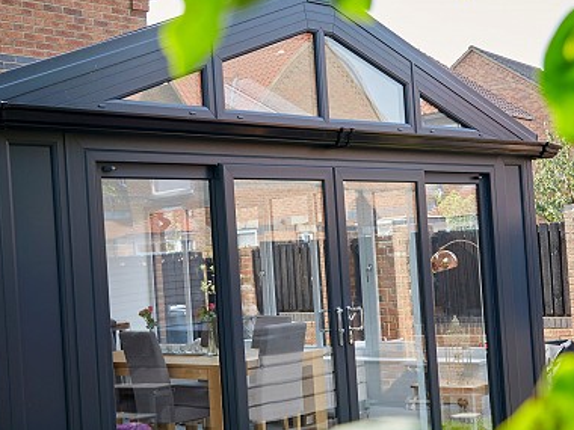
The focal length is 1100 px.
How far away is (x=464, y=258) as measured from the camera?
7716 millimetres

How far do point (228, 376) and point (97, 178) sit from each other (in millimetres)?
1364

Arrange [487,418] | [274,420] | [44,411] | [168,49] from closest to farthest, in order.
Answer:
[168,49], [44,411], [274,420], [487,418]

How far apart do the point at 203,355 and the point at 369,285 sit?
1.35 m

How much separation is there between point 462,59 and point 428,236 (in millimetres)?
30345

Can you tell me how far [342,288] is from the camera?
685 cm

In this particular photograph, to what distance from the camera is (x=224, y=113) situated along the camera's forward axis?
20.4 ft

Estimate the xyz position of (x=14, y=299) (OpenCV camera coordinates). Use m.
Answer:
(-1.31, 0.41, 5.33)

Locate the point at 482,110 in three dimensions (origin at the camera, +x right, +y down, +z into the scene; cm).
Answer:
(139, -74, 781)

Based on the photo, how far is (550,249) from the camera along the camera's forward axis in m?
11.5

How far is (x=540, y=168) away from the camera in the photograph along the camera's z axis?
25075mm

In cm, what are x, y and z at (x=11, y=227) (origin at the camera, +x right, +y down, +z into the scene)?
(-133, 6, 536)

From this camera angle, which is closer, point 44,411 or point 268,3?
point 44,411

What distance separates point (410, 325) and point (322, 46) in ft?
6.32

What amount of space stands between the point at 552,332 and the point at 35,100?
7.41 metres

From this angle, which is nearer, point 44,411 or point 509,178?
point 44,411

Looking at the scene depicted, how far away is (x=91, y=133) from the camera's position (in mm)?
5652

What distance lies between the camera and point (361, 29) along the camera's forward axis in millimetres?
7153

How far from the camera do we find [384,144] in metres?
7.08

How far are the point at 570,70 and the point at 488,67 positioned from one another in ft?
120

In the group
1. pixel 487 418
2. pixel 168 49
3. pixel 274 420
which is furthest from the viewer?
pixel 487 418

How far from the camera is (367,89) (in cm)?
715

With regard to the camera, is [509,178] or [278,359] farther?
[509,178]
